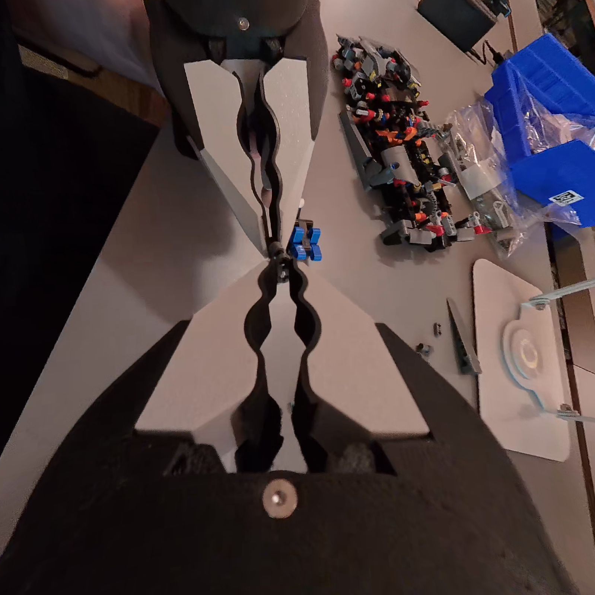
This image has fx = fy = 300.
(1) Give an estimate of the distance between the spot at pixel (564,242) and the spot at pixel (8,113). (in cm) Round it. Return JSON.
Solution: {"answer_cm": 75}
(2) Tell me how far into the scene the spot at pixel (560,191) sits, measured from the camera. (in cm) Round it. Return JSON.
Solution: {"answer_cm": 51}
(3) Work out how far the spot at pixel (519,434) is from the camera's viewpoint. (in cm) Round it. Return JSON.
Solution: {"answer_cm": 35}
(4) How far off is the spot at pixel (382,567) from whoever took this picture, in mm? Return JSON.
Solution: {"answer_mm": 44}
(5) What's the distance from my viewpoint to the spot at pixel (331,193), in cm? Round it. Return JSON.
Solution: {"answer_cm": 31}
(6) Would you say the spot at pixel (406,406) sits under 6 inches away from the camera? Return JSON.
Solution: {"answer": true}
